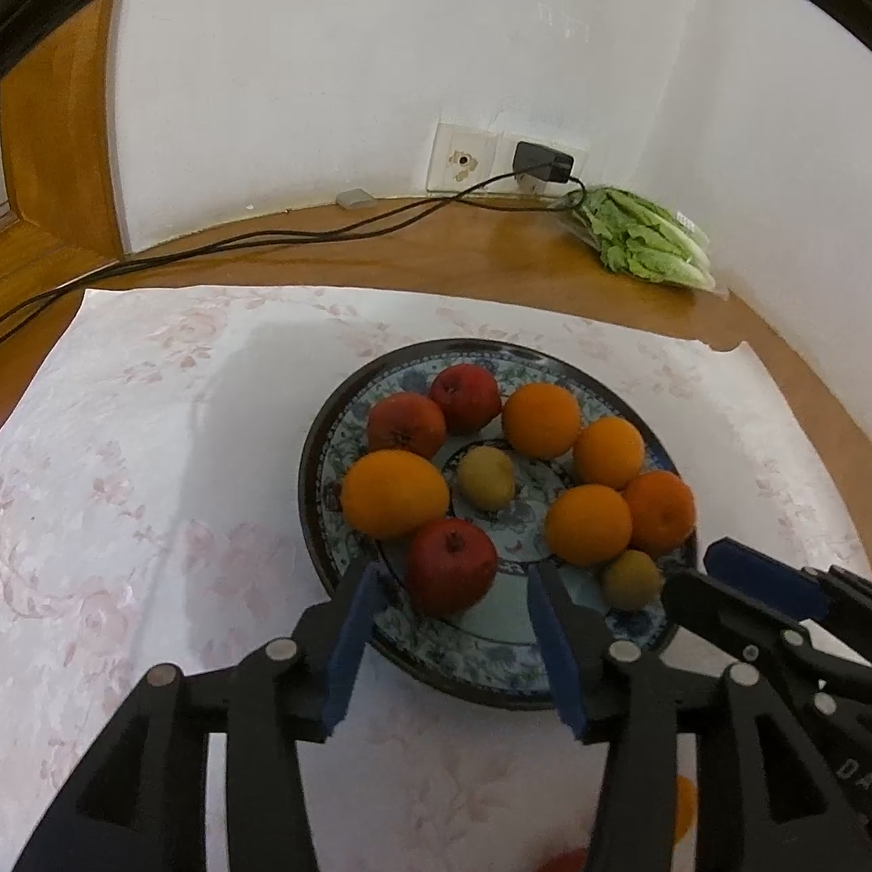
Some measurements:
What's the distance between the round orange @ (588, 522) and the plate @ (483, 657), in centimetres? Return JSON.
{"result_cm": 6.2}

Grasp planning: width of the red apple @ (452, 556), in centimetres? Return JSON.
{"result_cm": 2.8}

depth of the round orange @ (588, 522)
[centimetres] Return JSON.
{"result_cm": 14.7}

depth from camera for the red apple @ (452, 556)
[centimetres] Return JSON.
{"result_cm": 12.5}

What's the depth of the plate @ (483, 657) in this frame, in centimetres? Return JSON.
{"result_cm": 13.0}

